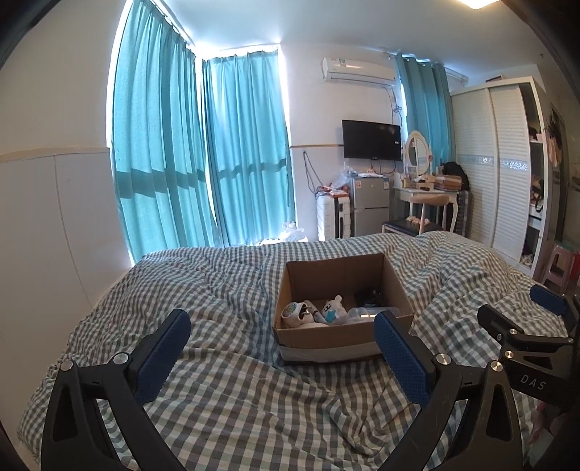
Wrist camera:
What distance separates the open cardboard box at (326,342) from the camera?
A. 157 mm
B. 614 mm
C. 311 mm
C
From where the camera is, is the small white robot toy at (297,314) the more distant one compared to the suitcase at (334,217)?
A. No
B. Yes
A
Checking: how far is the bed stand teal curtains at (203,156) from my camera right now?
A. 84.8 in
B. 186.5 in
A
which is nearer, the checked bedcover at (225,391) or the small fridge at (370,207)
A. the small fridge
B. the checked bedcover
B
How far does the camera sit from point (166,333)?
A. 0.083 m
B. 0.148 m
A
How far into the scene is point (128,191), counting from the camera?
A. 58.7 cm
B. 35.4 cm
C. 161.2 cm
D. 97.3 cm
D
